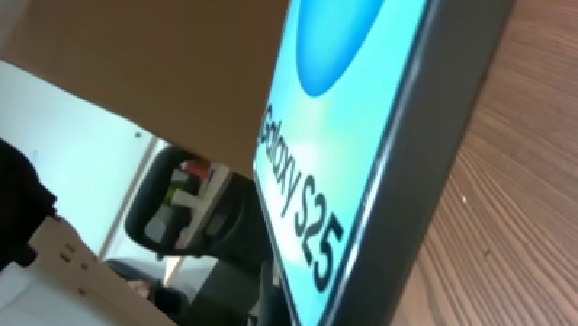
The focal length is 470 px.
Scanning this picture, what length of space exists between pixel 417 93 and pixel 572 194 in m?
0.36

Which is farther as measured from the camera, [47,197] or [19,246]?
[47,197]

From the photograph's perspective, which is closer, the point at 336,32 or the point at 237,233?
the point at 336,32

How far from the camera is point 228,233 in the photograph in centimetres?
159.2

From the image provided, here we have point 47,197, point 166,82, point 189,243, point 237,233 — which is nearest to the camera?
point 47,197

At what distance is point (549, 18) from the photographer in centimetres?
45.3

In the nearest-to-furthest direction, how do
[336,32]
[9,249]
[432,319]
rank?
[336,32], [9,249], [432,319]

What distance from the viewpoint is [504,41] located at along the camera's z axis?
0.50 meters

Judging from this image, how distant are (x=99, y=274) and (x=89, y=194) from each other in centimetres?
226.6

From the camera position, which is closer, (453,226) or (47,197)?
(47,197)

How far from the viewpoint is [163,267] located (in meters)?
2.44

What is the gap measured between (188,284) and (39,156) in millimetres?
997

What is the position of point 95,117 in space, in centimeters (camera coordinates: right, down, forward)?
(-94.4, -22.3, 226.3)

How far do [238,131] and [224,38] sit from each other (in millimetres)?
157

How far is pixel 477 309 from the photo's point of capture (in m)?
0.38

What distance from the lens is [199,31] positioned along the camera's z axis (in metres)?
0.72

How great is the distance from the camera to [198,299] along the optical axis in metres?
2.56

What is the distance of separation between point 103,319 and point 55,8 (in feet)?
1.83

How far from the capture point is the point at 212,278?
255.3 cm

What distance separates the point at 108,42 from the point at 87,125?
5.622 ft

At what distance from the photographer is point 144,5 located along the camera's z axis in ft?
2.26

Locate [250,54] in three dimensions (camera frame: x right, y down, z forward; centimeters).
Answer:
(-6.1, -17.0, 74.4)

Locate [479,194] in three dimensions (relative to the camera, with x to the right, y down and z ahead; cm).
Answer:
(17.4, 2.9, 43.4)
